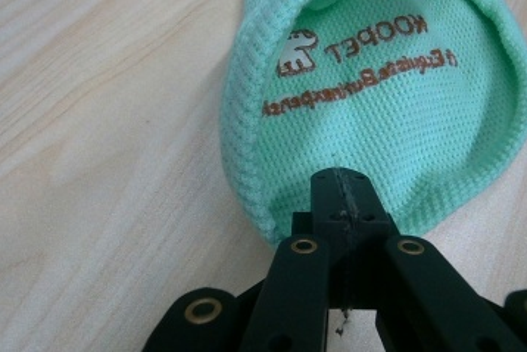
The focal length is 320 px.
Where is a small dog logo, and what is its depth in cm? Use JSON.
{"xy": [296, 64], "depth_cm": 12.0}
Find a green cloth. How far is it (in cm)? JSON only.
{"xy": [383, 87], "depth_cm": 10.8}
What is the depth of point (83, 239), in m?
0.101
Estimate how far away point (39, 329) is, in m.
0.092
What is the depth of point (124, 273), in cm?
10.0
